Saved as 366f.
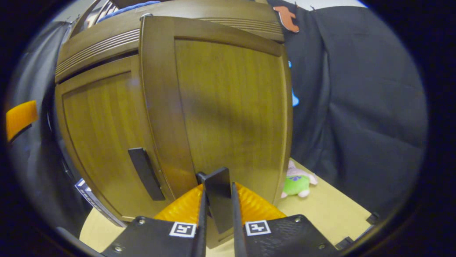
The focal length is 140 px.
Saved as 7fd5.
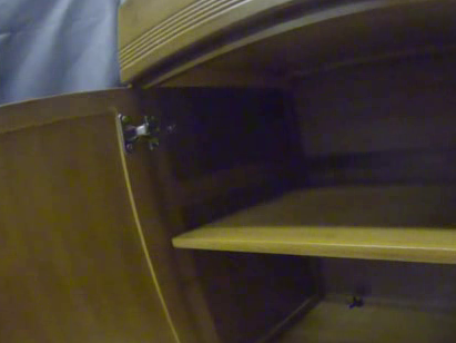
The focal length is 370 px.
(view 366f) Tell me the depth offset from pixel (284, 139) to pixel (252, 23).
-0.102 meters, approximately.

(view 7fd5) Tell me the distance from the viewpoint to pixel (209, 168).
That's 0.456 meters.

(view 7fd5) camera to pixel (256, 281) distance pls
About 0.494 meters from the camera.

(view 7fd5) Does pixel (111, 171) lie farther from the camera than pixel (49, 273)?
yes

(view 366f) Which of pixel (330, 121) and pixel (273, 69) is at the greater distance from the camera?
It's pixel (330, 121).

